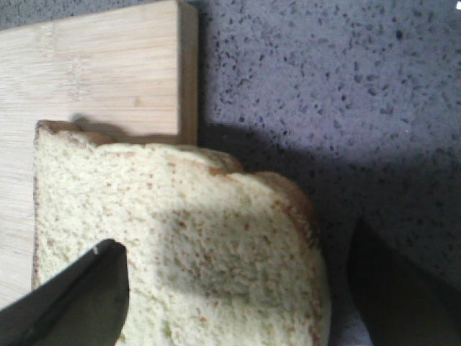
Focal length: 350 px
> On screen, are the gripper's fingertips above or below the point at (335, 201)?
Below
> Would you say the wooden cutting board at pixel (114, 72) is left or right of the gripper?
Left
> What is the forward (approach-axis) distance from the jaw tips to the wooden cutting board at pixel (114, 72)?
3.0in
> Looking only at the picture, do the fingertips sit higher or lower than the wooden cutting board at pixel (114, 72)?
Lower
